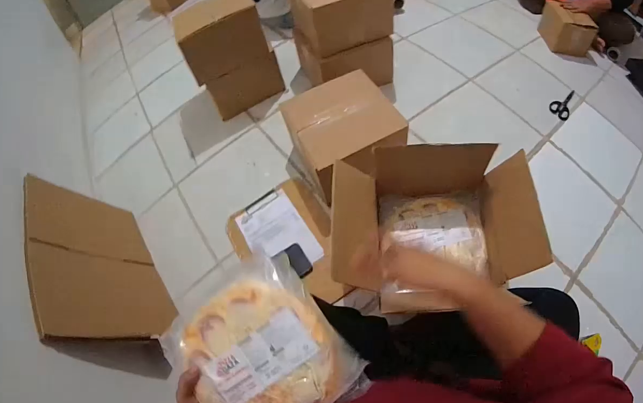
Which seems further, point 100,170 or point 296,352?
point 100,170

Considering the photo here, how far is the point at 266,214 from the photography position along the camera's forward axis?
0.81 metres

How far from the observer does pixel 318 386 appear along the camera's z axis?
363 mm

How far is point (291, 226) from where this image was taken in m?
0.79

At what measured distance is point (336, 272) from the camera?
0.49m

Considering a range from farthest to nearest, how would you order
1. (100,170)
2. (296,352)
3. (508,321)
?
(100,170) > (296,352) > (508,321)

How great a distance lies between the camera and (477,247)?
0.59 m

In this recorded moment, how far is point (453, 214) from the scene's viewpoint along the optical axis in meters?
0.62

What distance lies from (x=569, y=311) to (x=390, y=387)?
0.35 metres

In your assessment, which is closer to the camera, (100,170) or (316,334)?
(316,334)

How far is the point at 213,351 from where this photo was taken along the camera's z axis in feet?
1.26

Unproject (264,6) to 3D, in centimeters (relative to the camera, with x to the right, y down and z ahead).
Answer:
(-24.0, -72.2, 107.4)

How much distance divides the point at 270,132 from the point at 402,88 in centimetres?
40.8

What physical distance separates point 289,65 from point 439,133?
1.819 ft

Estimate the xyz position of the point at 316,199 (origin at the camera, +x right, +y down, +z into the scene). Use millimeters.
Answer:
(-12, -5, 810)

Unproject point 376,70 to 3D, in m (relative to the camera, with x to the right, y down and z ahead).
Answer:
(0.146, -0.371, 0.878)

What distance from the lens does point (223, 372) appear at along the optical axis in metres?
0.37

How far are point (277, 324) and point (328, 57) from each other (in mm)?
703

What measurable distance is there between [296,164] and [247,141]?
0.18 metres

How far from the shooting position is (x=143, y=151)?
992mm

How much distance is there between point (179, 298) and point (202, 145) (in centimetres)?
45.7

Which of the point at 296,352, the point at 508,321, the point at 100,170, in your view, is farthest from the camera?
the point at 100,170
